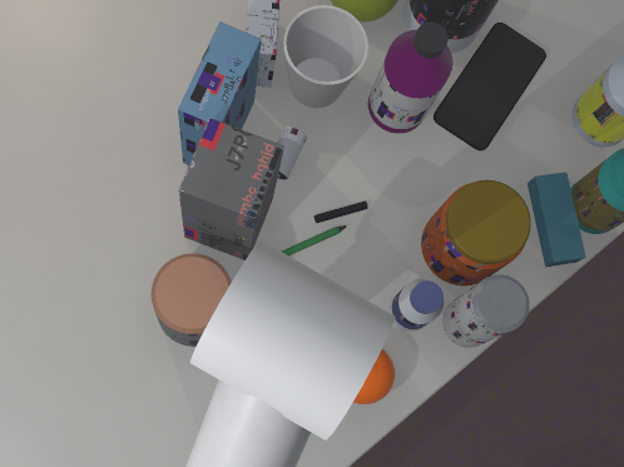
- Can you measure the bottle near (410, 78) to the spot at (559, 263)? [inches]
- 10.5 inches.
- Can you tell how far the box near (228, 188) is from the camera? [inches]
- 34.3 inches.
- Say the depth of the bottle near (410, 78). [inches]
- 38.0 inches.
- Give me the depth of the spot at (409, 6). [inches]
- 43.0 inches.
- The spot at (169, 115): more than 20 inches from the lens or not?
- Yes.
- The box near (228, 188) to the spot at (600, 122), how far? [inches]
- 16.7 inches.
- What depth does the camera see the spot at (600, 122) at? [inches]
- 41.8 inches.
